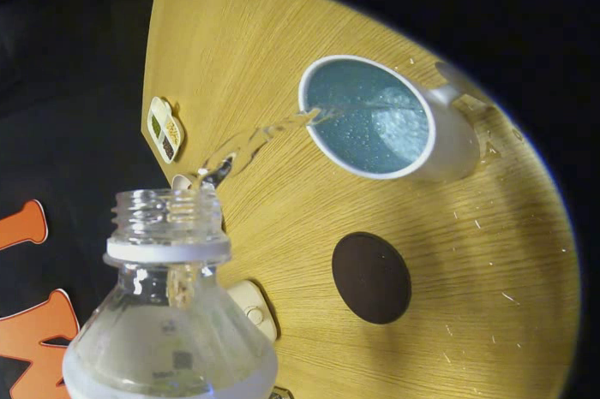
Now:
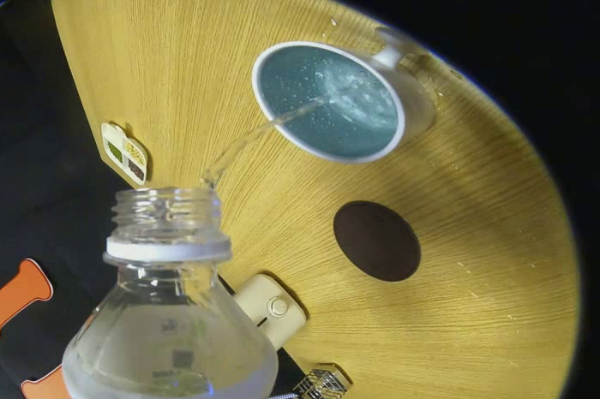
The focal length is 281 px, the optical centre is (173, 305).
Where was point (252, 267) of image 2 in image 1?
[242, 272]
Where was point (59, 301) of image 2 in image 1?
[49, 247]
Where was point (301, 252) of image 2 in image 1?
[294, 269]
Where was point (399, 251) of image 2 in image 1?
[389, 294]
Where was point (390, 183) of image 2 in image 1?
[404, 223]
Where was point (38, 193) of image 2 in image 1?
[71, 143]
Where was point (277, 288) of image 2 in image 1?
[259, 298]
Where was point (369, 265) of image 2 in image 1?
[354, 301]
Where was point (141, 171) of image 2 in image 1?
[172, 150]
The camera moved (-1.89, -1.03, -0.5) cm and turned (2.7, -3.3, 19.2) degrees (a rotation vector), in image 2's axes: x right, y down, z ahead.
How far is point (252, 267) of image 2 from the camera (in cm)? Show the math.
Match in image 1: (242, 272)
Lens distortion: too large to triangulate
Estimated depth ≈ 50.9 cm
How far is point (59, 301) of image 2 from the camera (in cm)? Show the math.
Match in image 1: (49, 247)
Lens distortion: too large to triangulate
Estimated depth ≈ 72.5 cm
